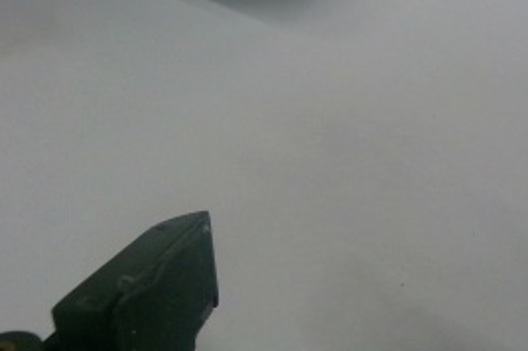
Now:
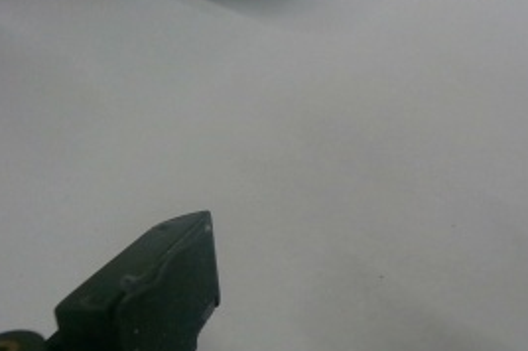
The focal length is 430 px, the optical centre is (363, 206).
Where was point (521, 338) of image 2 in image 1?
[527, 338]
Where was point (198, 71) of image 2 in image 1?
[215, 76]
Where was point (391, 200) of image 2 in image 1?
[401, 202]
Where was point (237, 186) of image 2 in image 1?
[253, 188]
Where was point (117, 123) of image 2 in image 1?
[138, 126]
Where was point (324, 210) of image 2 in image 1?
[336, 211]
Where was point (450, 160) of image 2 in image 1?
[459, 164]
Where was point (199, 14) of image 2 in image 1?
[217, 20]
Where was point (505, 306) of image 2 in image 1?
[512, 307]
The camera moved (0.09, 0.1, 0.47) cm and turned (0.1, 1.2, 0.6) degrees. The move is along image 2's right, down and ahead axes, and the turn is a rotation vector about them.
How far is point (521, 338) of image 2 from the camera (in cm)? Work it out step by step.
In image 1: (527, 338)
Lens distortion: small
Corrected for the turn = (527, 338) rotated by (-0.1, -1.2, -0.6) degrees = (518, 336)
Shift in x = 518 − 521 = -3 px, too small to triangulate
Depth by eye ≈ 13.6 cm
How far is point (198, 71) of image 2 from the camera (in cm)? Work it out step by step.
In image 1: (215, 76)
Lens distortion: small
Corrected for the turn = (215, 76) rotated by (-0.1, -1.2, -0.6) degrees = (204, 77)
Shift in x = 204 − 198 = 6 px, too small to triangulate
Depth by eye ≈ 18.7 cm
